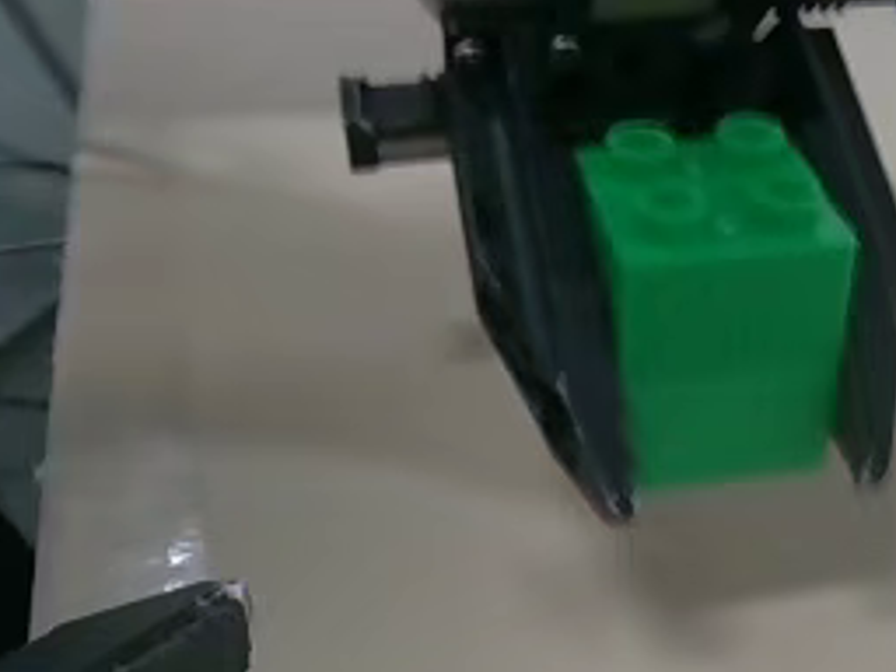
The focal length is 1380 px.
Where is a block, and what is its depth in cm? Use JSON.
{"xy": [726, 246], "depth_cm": 18.7}
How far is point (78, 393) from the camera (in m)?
0.271
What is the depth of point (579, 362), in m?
0.195
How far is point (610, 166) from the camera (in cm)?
20.3
